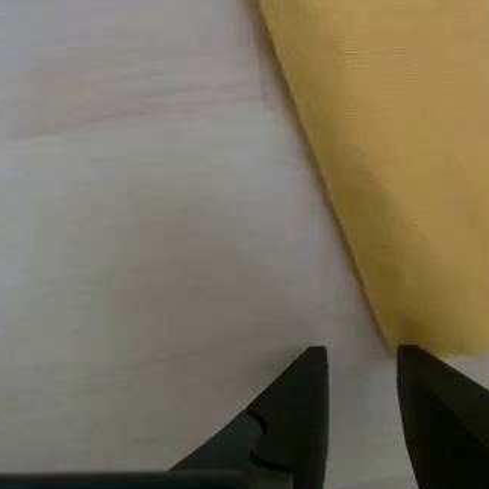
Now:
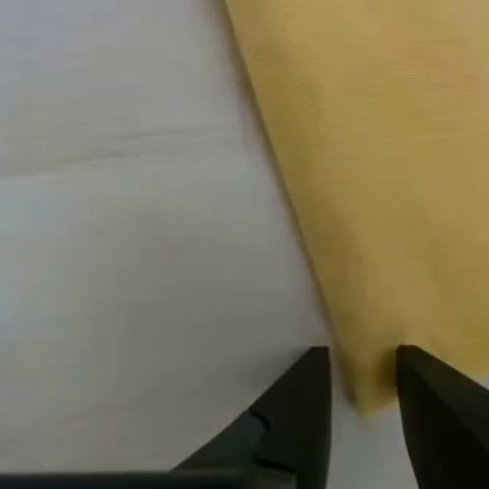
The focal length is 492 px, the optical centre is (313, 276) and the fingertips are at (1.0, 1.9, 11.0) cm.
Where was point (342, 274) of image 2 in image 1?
[371, 227]
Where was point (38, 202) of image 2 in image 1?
[62, 161]
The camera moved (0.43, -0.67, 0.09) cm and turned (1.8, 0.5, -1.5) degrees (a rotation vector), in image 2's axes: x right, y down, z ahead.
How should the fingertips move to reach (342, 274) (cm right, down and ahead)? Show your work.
Match in image 1: (371, 227)
Lens distortion: small
Corrected for the turn = (371, 227) rotated by (-1.8, -0.5, 1.5) degrees = (368, 244)
Shift in y = 244 − 274 = -30 px
Pixels from centre = 244 − 276 = -32 px
Depth = (focal length × move down − pixels from centre × move ahead) / shift = (492 × (-0.67) − (-32) × 0.09) / (-30) = (-329.64 − (-2.88)) / (-30) = -326.76 / (-30) = 10.9 cm
Right of the camera = (x − centre x) × depth / focal length = (342 − 313) × 10.9 / 492 = 0.6 cm
Down from the camera = (y − centre y) × depth / focal length = (274 − 276) × 10.9 / 492 = 0.0 cm
From the fingertips = (right, down, depth) − fingertips = (0.6, 0.0, 10.9) − (1.0, 1.9, 11.0) = (-0.4, -1.9, -0.1) cm
Is that point where the fingertips would close? no
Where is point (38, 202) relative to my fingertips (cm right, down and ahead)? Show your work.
Match in image 1: (62, 161)
Lens distortion: small
Corrected for the turn = (62, 161) rotated by (-1.8, -0.5, 1.5) degrees = (61, 170)
Shift in y = 170 − 202 = -32 px
Pixels from centre = 170 − 276 = -106 px
Depth = (focal length × move down − pixels from centre × move ahead) / shift = (492 × (-0.67) − (-106) × 0.09) / (-32) = (-329.64 − (-9.54)) / (-32) = -320.1 / (-32) = 10.0 cm
Right of the camera = (x − centre x) × depth / focal length = (38 − 313) × 10.0 / 492 = -5.6 cm
Down from the camera = (y − centre y) × depth / focal length = (202 − 276) × 10.0 / 492 = -1.5 cm
From the fingertips = (right, down, depth) − fingertips = (-5.6, -1.5, 10.0) − (1.0, 1.9, 11.0) = (-6.6, -3.4, -1.0) cm
Is that point where the fingertips would close? no
